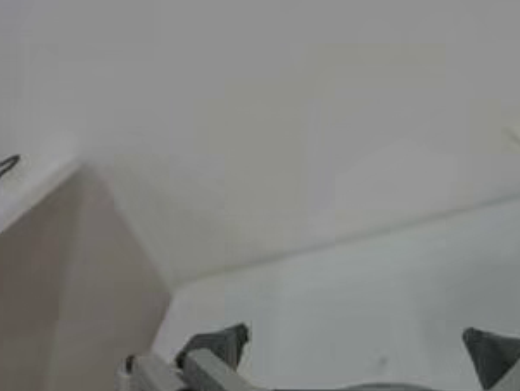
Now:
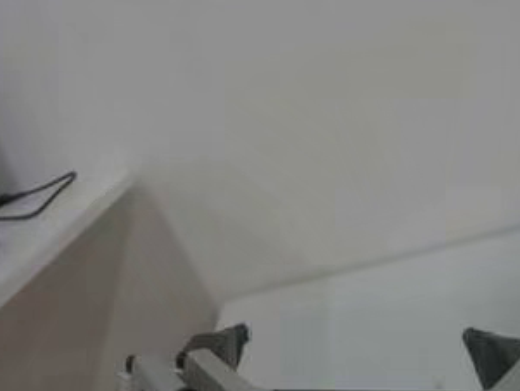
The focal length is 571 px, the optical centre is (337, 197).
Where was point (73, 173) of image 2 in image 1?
[16, 157]
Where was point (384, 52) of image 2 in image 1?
[332, 35]
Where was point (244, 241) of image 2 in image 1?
[195, 225]
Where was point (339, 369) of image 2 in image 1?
[286, 349]
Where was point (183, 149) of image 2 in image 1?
[131, 132]
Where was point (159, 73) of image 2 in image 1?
[105, 54]
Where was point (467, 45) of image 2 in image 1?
[414, 28]
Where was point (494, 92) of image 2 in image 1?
[442, 75]
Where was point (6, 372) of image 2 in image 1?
out of view
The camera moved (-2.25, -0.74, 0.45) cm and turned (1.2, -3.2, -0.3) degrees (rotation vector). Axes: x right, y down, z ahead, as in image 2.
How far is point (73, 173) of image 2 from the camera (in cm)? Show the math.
Same point in image 1: (16, 157)
Lens distortion: small
Corrected for the turn = (16, 157) rotated by (-1.2, 3.2, 0.3) degrees = (57, 168)
Parallax in x = 57 - 73 = -16 px
Pixels from centre = 57 - 337 = -280 px
Depth = (focal length · move right - pixels from centre · move ahead) / parallax = (571 · (-2.25) - (-280) · 0.45) / (-16) = (-1284.75 - (-126)) / (-16) = -1158.75 / (-16) = 72.4 cm
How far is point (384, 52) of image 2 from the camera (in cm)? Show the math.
Same point in image 1: (332, 35)
Lens distortion: small
Corrected for the turn = (332, 35) rotated by (-1.2, 3.2, 0.3) degrees = (365, 48)
Parallax in x = 365 - 384 = -19 px
Pixels from centre = 365 - 337 = 28 px
Depth = (focal length · move right - pixels from centre · move ahead) / parallax = (571 · (-2.25) - 28 · 0.45) / (-19) = (-1284.75 - 12.6) / (-19) = -1297.35 / (-19) = 68.3 cm
